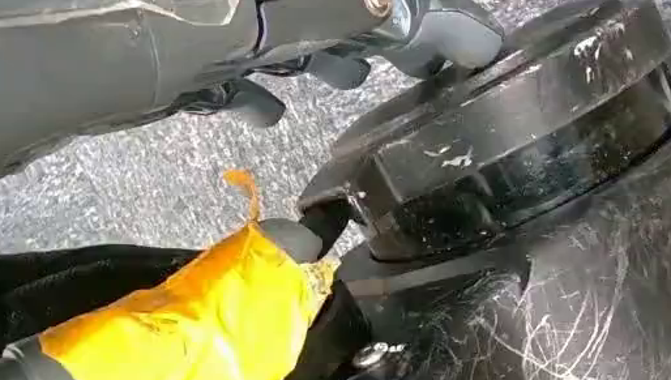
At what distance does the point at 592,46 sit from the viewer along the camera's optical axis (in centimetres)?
12.6

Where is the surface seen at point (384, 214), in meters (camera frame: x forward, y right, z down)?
(0.139, 0.012, 0.006)

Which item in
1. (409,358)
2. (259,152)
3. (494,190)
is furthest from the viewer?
(259,152)

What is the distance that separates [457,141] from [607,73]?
36 millimetres

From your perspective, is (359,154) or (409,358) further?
(359,154)

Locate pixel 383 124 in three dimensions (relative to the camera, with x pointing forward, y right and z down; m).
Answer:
(0.148, 0.012, -0.017)

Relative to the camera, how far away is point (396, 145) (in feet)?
0.444

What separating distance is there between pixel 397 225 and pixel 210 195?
0.669 m

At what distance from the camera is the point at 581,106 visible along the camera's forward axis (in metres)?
0.126

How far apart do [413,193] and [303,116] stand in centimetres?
58.3

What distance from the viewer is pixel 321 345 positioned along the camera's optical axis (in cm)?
11.2

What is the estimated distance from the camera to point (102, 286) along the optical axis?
124 millimetres

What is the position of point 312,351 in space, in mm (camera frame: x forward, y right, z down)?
(110, -4, 32)

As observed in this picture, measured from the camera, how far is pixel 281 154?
73.0 cm

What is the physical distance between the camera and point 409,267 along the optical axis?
0.147 m

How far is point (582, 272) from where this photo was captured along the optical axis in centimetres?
11.6

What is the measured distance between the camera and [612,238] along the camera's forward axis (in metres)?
0.118

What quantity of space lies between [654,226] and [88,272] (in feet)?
0.405

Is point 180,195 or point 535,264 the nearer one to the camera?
point 535,264

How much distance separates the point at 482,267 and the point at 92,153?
0.852 meters

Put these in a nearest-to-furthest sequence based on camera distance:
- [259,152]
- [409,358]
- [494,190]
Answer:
[409,358] < [494,190] < [259,152]

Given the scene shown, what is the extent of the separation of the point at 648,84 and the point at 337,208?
8.0 cm
